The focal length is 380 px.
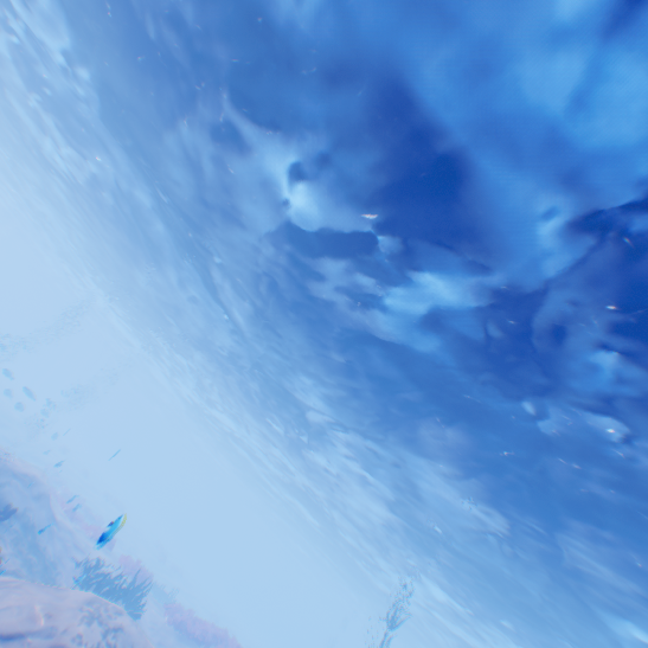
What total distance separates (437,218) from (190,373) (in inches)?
1291

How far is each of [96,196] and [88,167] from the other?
7.62 ft

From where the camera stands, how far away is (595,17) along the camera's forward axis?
4.92 metres

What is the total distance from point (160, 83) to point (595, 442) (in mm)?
16112

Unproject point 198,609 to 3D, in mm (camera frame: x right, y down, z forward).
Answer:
(-12400, 28158, 38241)

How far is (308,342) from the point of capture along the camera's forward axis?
16184 millimetres

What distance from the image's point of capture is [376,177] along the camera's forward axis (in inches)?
344

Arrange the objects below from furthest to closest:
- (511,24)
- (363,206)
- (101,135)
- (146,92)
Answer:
(101,135), (146,92), (363,206), (511,24)

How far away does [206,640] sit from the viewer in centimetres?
1938

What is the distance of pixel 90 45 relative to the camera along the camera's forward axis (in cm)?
1327

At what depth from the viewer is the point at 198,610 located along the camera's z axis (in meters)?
37.8

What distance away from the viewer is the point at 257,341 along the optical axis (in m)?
20.0

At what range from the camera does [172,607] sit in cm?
2121

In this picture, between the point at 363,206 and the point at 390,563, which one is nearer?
the point at 363,206

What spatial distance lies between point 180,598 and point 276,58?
42.4 metres

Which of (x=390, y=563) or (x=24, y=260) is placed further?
(x=24, y=260)

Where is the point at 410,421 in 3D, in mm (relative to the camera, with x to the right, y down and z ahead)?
(3304, 3687, 14549)

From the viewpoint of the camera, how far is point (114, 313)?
44.2m

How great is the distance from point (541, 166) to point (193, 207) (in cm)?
1312

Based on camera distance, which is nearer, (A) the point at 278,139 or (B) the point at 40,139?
(A) the point at 278,139

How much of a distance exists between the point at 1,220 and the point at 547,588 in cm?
8252

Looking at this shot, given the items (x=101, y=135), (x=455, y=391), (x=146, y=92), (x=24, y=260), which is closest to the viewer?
(x=455, y=391)

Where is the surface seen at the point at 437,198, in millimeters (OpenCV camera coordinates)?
(2439, -2702, 8049)
